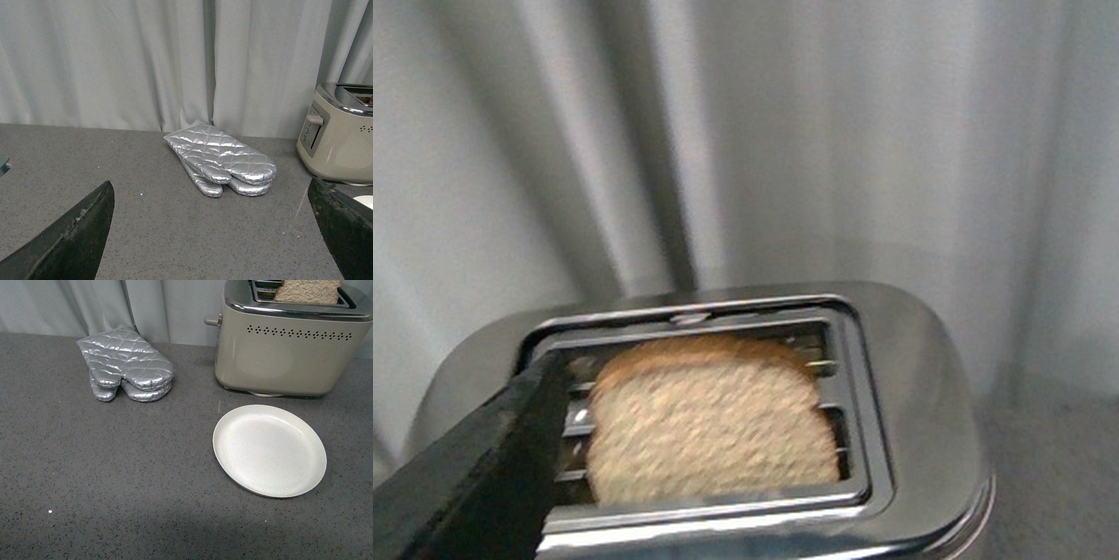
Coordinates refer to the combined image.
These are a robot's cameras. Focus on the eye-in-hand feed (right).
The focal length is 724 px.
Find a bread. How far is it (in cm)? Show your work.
Location: (715, 425)
Edge pixels: (594, 425), (818, 406)
Apparent size = √((818 - 594)² + (425 - 406)²) = 225 px
Physical size ≈ 10.0 cm
Distance = focal length × physical size / apparent size = 724 × 10.0 / 225 = 32.2 cm
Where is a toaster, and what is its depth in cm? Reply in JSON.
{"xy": [918, 436], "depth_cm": 30.5}
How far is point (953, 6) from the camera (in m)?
0.348
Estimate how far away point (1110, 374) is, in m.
0.523
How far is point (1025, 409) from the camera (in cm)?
53.7
